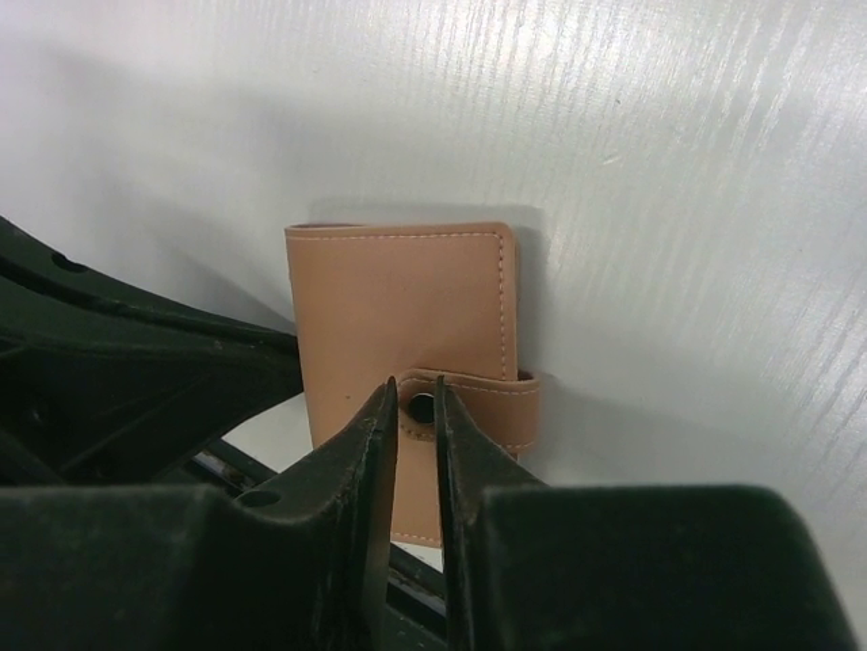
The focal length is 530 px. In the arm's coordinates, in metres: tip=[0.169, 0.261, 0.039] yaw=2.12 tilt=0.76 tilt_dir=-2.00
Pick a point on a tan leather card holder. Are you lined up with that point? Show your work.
Tan leather card holder: at (413, 304)
Spot straight below the gripper: (424, 392)
Error right in the picture ≈ -0.003 m
Error up in the picture ≈ 0.025 m
Picture right, in the arm's axes = (cos(yaw), sin(yaw)) = (cos(2.12), sin(2.12)) = (-0.522, 0.853)
Picture up, in the arm's axes = (-sin(yaw), cos(yaw)) = (-0.853, -0.522)
Move = error right * picture right + error up * picture up = -0.003 * (-0.522, 0.853) + 0.025 * (-0.853, -0.522) = (-0.020, -0.016) m
New position = tip + move = (0.169, 0.261) + (-0.020, -0.016) = (0.149, 0.245) m
Length of the move = sqrt((-0.020)^2 + (-0.016)^2) = 0.026 m
Lined up (within 0.02 m)? 0.026 >= 0.02, so no
